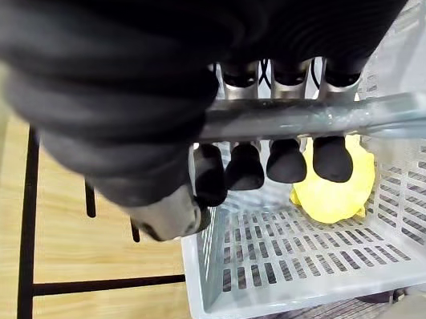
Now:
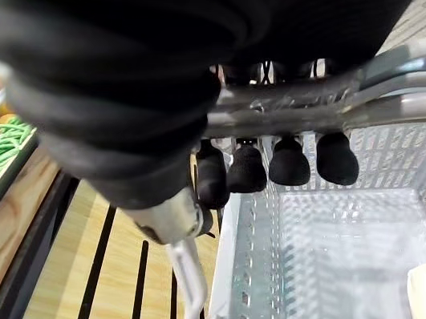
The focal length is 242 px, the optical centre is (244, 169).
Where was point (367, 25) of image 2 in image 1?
on the gripper
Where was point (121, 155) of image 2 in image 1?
on the gripper
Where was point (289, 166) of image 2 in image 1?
moved
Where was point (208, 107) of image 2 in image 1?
on the gripper
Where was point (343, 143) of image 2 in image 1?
on the gripper
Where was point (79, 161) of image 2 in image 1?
on the gripper
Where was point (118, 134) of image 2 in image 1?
on the gripper
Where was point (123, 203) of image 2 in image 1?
on the gripper
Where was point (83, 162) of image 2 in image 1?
on the gripper
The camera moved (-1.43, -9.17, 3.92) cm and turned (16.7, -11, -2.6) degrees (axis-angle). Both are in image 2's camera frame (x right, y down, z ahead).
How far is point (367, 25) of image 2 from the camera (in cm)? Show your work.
Match in image 1: it moves with the camera, so can't triangulate
Depth ≈ 6.8 cm
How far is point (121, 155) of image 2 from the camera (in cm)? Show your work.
Match in image 1: it moves with the camera, so can't triangulate
Depth ≈ 5.5 cm
